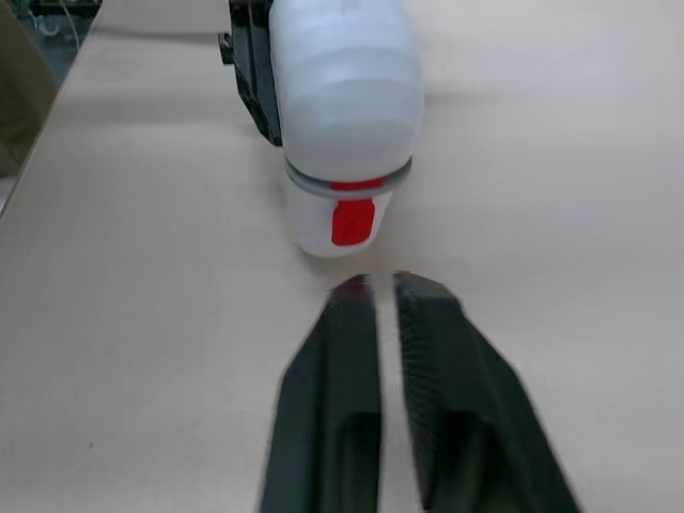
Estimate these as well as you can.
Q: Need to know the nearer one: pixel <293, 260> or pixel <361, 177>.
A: Pixel <361, 177>
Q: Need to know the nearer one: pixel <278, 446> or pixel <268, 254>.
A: Pixel <278, 446>
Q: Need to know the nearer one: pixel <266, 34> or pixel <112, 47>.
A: Pixel <266, 34>
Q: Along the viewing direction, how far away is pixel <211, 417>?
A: Around 146 mm
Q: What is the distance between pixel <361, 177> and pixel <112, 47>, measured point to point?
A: Around 262 mm
